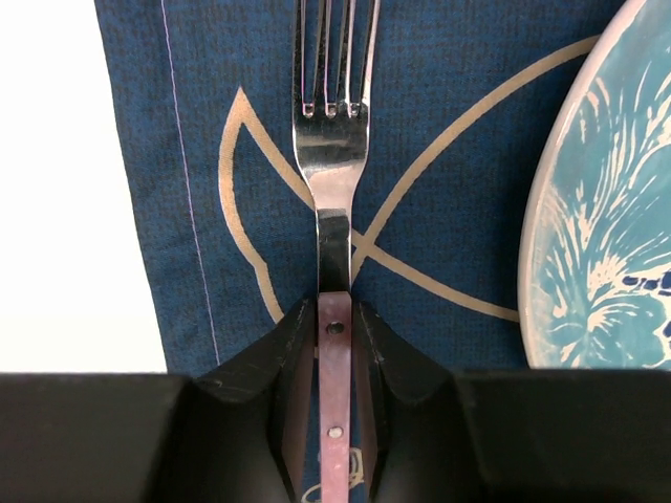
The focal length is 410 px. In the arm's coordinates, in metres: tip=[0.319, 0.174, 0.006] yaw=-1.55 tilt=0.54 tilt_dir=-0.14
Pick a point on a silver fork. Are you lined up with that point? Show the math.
Silver fork: at (331, 131)
Where the gripper would land: (331, 307)
Gap right in the picture ≈ 0.000 m
Gap up in the picture ≈ 0.061 m
Picture right, in the arm's axes = (cos(yaw), sin(yaw)) = (cos(-1.55), sin(-1.55)) = (0.021, -1.000)
Picture up, in the arm's axes = (-sin(yaw), cos(yaw)) = (1.000, 0.021)
Move = gap right × picture right + gap up × picture up = 0.000 × (0.021, -1.000) + 0.061 × (1.000, 0.021) = (0.061, 0.001) m
Goal = tip + move = (0.319, 0.174) + (0.061, 0.001) = (0.380, 0.175) m
Distance to move = √(0.061² + 0.001²) = 0.061 m
Lined up (within 0.02 m)? 0.061 ≥ 0.02, so no
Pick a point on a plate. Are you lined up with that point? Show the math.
Plate: at (594, 250)
Where the gripper would land: (331, 307)
Gap right in the picture ≈ 0.087 m
Gap up in the picture ≈ 0.022 m
Picture right, in the arm's axes = (cos(yaw), sin(yaw)) = (cos(-1.55), sin(-1.55)) = (0.021, -1.000)
Picture up, in the arm's axes = (-sin(yaw), cos(yaw)) = (1.000, 0.021)
Move = gap right × picture right + gap up × picture up = 0.087 × (0.021, -1.000) + 0.022 × (1.000, 0.021) = (0.024, -0.087) m
Goal = tip + move = (0.319, 0.174) + (0.024, -0.087) = (0.343, 0.087) m
Distance to move = √(0.024² + (-0.087)²) = 0.090 m
Lined up (within 0.02 m)? 0.090 ≥ 0.02, so no
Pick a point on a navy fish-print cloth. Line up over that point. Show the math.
Navy fish-print cloth: at (474, 78)
Where the gripper would land: (331, 307)
Gap right in the picture ≈ 0.044 m
Gap up in the picture ≈ 0.076 m
Picture right, in the arm's axes = (cos(yaw), sin(yaw)) = (cos(-1.55), sin(-1.55)) = (0.021, -1.000)
Picture up, in the arm's axes = (-sin(yaw), cos(yaw)) = (1.000, 0.021)
Move = gap right × picture right + gap up × picture up = 0.044 × (0.021, -1.000) + 0.076 × (1.000, 0.021) = (0.077, -0.042) m
Goal = tip + move = (0.319, 0.174) + (0.077, -0.042) = (0.396, 0.132) m
Distance to move = √(0.077² + (-0.042)²) = 0.088 m
Lined up before the move (within 0.02 m)? 0.088 ≥ 0.02, so no
